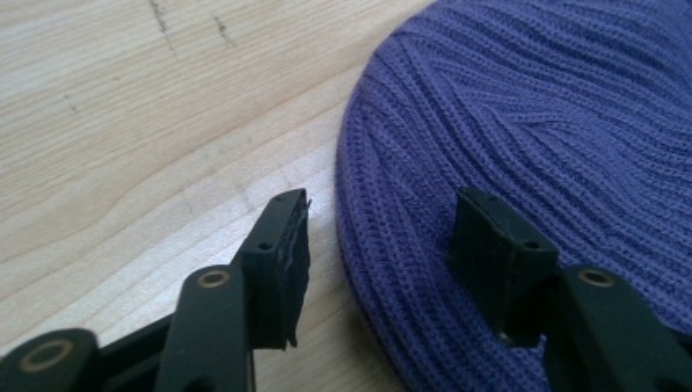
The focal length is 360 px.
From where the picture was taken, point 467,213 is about nine centimetres away.
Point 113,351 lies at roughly six centimetres from the camera.
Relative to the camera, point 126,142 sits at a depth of thirteen centimetres.
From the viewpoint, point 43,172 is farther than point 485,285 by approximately five centimetres.
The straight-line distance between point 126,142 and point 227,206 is five centimetres.
